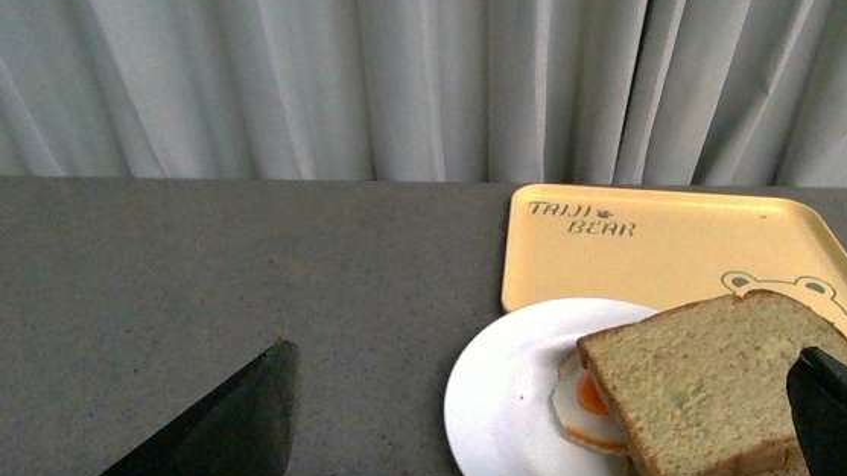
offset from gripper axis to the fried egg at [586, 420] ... 2 inches to the right, then 8 inches down.
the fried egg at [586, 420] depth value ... 15 inches.
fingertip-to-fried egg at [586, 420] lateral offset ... 2 inches to the right.
